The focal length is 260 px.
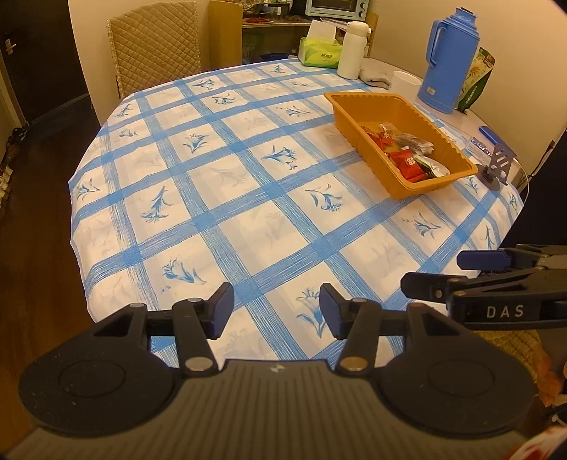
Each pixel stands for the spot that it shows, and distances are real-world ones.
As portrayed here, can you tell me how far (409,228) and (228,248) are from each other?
270 mm

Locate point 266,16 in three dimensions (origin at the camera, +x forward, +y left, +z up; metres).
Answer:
(1.026, 0.051, 1.041)

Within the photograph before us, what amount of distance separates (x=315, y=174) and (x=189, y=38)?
3.645 feet

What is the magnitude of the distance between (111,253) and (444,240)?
0.498m

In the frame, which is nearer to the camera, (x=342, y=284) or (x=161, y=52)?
(x=342, y=284)

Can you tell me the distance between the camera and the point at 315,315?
28.8cm

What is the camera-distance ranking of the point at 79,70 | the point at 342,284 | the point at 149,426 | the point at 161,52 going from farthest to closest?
the point at 79,70 → the point at 161,52 → the point at 342,284 → the point at 149,426

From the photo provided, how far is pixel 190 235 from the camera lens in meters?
0.338

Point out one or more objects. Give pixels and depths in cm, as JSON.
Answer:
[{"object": "toaster oven", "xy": [336, 7], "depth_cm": 109.7}, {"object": "tabletop", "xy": [226, 198], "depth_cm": 38.0}, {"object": "quilted chair", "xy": [156, 45], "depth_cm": 93.2}, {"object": "small dark stand", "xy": [495, 166], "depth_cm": 43.0}]

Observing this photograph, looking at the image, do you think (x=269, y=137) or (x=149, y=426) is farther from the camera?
(x=269, y=137)

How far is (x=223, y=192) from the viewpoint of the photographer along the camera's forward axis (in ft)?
1.266

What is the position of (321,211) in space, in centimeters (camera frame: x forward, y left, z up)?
(37.7, -6.5, 1.9)

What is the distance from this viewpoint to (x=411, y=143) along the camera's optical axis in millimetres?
458

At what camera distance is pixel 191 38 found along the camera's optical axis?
100.0 centimetres

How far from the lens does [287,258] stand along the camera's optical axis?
0.329 meters

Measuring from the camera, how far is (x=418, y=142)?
451 millimetres

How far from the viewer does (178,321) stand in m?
0.082

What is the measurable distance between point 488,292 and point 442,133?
1.532 feet
